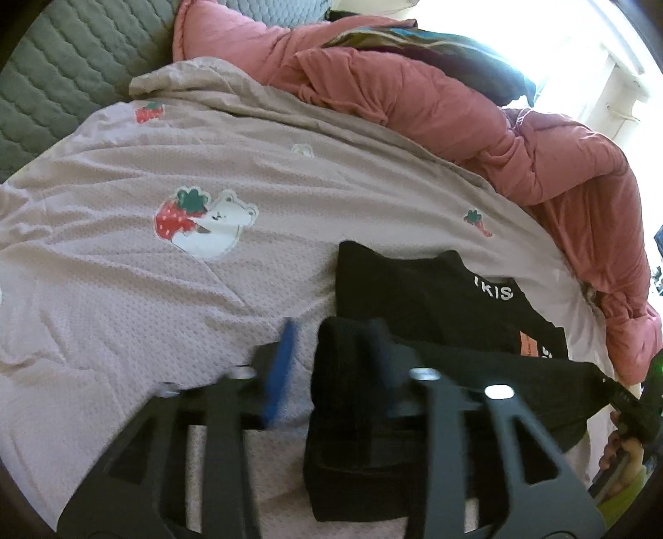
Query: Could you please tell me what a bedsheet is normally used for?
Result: Covering a mattress.
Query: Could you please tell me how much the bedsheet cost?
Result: Can't tell from the photo.
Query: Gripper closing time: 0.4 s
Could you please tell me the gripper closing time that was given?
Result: 0.4 s
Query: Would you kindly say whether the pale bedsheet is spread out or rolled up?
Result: Spread out.
Query: please estimate depth for the point located at (x=418, y=290)
In centimetres, please.
Result: 21.7 cm
